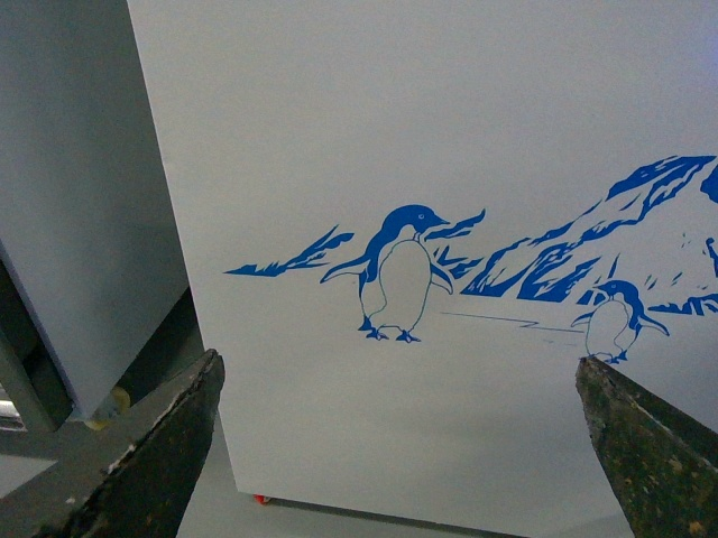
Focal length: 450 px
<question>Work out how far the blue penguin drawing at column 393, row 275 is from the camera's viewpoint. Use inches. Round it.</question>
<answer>~14 inches.</answer>
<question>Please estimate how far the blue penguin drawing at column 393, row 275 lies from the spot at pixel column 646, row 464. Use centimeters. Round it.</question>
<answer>~28 centimeters.</answer>
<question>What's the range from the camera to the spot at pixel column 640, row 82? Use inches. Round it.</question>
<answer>~10 inches.</answer>
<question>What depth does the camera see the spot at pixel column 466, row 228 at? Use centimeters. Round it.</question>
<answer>~33 centimeters.</answer>
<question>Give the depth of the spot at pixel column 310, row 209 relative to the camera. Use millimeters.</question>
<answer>~337 millimeters.</answer>
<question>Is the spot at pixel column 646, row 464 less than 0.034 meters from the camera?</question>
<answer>No.</answer>
